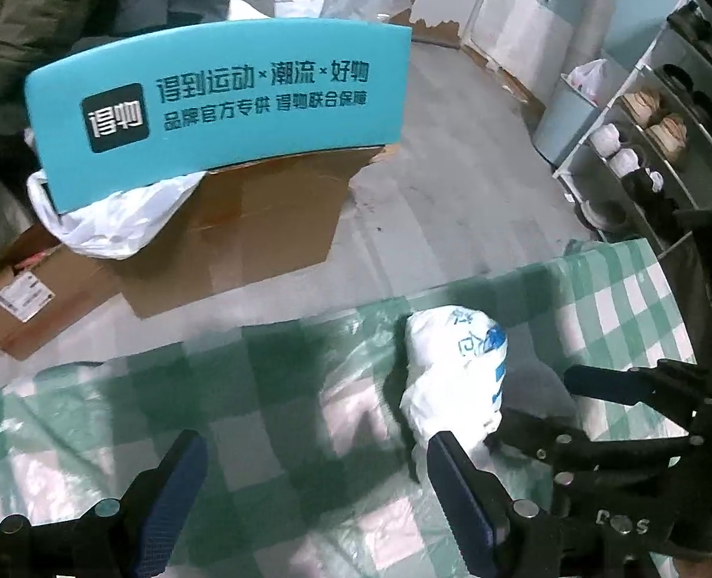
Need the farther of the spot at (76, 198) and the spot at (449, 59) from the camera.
The spot at (449, 59)
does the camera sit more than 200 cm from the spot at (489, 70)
No
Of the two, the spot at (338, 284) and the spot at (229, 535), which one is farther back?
The spot at (338, 284)
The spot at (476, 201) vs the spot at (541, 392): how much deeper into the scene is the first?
Around 67.8 cm
